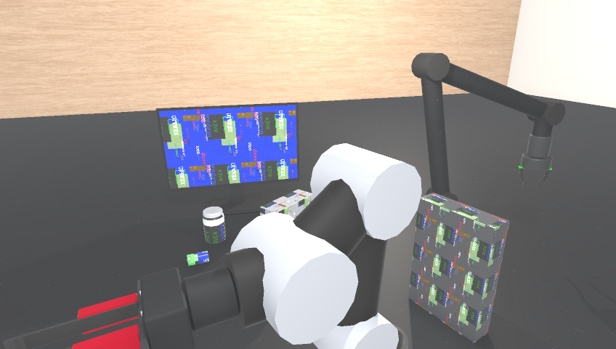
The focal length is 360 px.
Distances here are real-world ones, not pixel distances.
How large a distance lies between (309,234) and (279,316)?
0.10 meters

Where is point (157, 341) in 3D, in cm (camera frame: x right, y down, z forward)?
(-14.3, 15.9, 34.8)

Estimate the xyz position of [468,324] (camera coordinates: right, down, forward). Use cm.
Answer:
(35.5, 33.3, 80.8)

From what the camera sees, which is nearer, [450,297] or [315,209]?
[315,209]

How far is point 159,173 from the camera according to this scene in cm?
189.6

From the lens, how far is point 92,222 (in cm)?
138.2

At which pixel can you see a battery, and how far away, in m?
(197,258), 1.095 m

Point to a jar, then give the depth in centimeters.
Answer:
[213, 225], 118.8 centimeters

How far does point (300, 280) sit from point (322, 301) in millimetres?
47

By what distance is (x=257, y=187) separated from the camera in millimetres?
1698

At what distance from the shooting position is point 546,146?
111.2 centimetres

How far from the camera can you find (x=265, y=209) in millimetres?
995

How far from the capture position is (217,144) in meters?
1.40

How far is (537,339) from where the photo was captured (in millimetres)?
816

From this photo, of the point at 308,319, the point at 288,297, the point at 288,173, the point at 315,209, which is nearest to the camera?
the point at 288,297

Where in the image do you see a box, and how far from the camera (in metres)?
(457,263), 0.799 metres

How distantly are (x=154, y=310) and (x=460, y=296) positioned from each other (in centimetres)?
68.5

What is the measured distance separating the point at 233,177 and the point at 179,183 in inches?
8.17

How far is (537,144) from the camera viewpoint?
1118mm

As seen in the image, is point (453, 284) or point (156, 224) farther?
point (156, 224)
